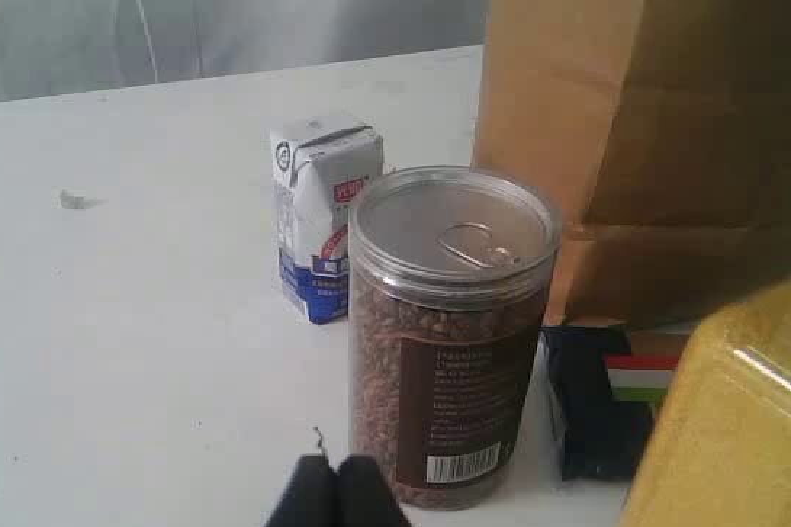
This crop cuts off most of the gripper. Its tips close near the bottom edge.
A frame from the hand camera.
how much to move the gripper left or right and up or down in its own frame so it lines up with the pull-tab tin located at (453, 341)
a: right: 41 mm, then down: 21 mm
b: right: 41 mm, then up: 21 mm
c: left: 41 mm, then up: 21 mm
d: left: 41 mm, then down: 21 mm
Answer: a
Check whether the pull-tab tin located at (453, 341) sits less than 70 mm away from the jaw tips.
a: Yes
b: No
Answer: b
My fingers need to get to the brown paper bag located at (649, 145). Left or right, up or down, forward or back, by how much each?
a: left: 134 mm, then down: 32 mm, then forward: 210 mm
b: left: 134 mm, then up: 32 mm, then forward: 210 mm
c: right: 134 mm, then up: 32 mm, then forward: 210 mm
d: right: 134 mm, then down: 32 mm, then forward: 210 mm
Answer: c
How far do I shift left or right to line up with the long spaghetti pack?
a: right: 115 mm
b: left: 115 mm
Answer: a
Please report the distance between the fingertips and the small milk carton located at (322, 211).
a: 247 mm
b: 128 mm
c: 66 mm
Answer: a
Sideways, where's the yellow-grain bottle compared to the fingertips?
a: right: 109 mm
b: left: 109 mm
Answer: a
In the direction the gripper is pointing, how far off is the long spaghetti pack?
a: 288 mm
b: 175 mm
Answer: b
